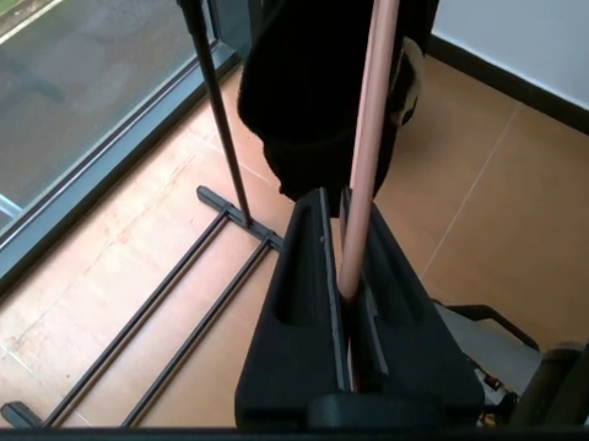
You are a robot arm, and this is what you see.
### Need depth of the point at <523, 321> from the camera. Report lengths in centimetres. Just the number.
109.4

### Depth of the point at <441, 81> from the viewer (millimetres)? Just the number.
1462

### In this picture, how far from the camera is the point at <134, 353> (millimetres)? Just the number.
1044

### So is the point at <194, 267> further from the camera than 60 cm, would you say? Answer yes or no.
yes

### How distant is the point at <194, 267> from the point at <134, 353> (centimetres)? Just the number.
26.8

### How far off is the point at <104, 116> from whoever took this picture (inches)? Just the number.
47.2

